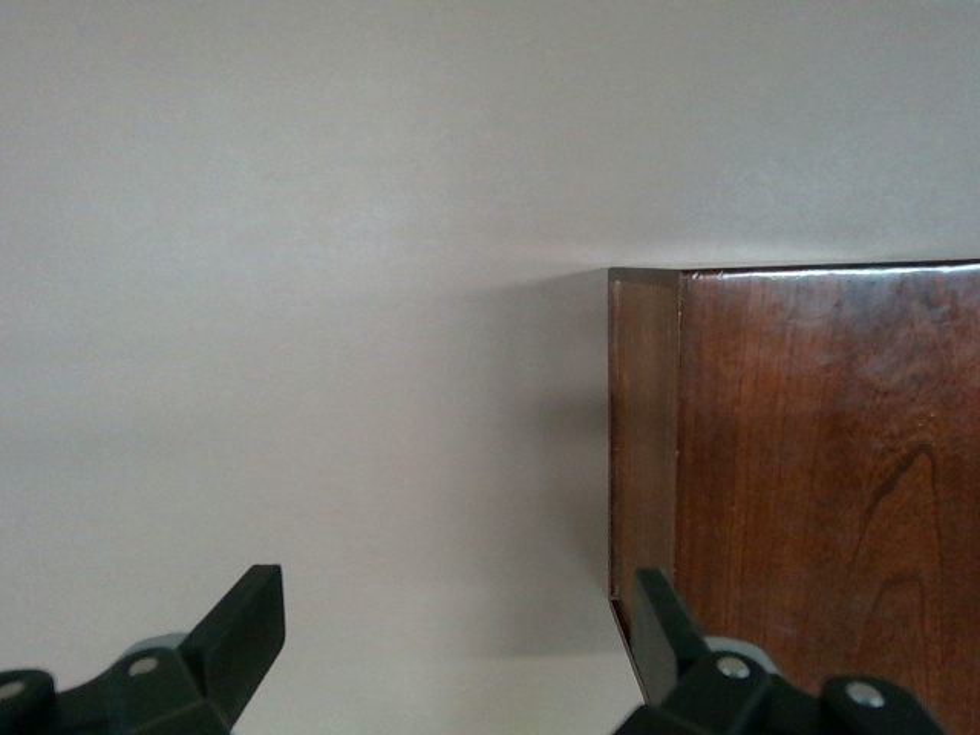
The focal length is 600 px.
Q: Lining up with the wooden box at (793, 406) — what's the left/right and up/down move for the gripper (millimetres)? Tell me briefly.
A: Approximately 197 mm right and 24 mm up.
Q: How far is it, along the gripper's heading, from the fingertips to the wooden box (millimetres)? Tell me briefly.
A: Roughly 209 mm.
